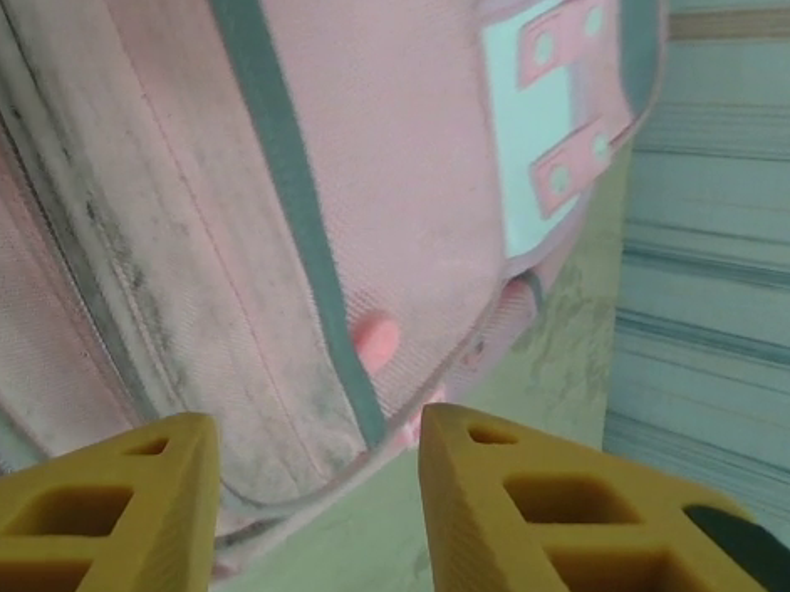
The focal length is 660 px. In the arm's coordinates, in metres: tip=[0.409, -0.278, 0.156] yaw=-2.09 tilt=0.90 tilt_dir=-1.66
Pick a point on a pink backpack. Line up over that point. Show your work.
Pink backpack: pixel (181, 109)
Spot straight below the gripper: (106, 351)
Error right in the image ≈ 0.015 m
Error up in the image ≈ 0.048 m
Image right, in the arm's axes = (cos(yaw), sin(yaw)) = (cos(-2.09), sin(-2.09)) = (-0.496, -0.868)
Image up, in the arm's axes = (-sin(yaw), cos(yaw)) = (0.868, -0.496)
Move = error right · image right + error up · image up = 0.015 · (-0.496, -0.868) + 0.048 · (0.868, -0.496) = (0.034, -0.037) m
Target = tip + move = (0.409, -0.278) + (0.034, -0.037) = (0.443, -0.315) m
Distance to move = √(0.034² + (-0.037)²) = 0.050 m
Lined up before the move (within 0.02 m)? 0.050 ≥ 0.02, so no
